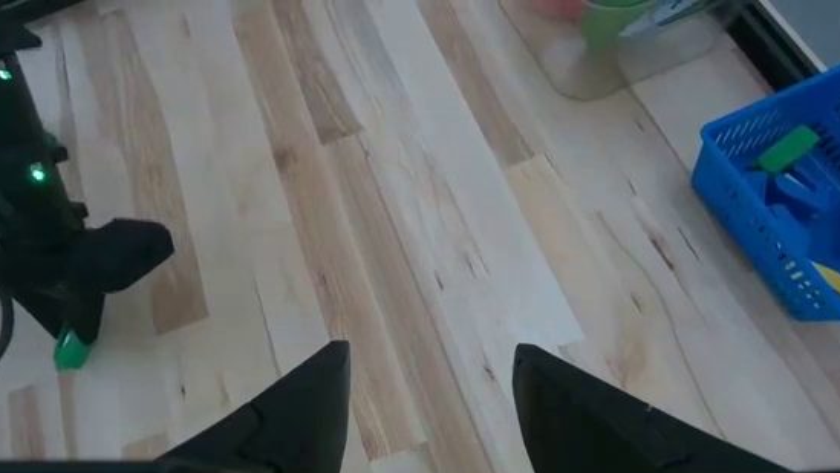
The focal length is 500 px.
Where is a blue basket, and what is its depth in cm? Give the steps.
Pixel: (830, 112)
Opposite edges: (784, 91), (784, 302)
Apparent span = 302 − 91 = 211 px
Real span ≈ 14.3 cm
Depth = focal length × real span ÷ apparent span = 500 × 14.3 ÷ 211 = 33.9 cm
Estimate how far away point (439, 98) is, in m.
0.437
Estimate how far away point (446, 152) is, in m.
0.419
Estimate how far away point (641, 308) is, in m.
0.356
